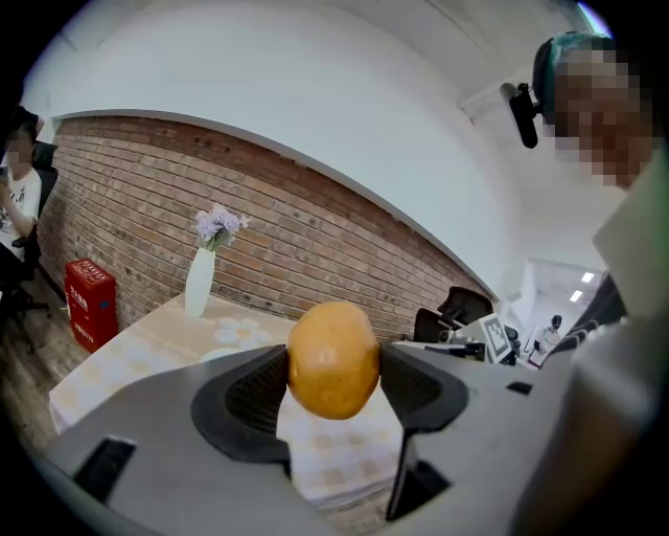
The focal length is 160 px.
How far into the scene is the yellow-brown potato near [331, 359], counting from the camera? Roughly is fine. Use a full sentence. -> The z-distance from the camera to the yellow-brown potato near [331, 359] is 9 cm.
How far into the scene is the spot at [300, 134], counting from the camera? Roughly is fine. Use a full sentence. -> The z-distance from the camera to the spot at [300, 134] is 55 cm.
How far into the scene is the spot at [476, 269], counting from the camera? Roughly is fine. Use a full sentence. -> The z-distance from the camera to the spot at [476, 269] is 110 cm.
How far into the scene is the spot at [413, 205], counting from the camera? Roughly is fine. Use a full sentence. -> The z-distance from the camera to the spot at [413, 205] is 78 cm.
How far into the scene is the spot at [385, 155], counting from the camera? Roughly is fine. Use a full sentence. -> The z-distance from the camera to the spot at [385, 155] is 68 cm.
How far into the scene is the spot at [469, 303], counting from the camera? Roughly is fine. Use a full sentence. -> The z-distance from the camera to the spot at [469, 303] is 68 cm.
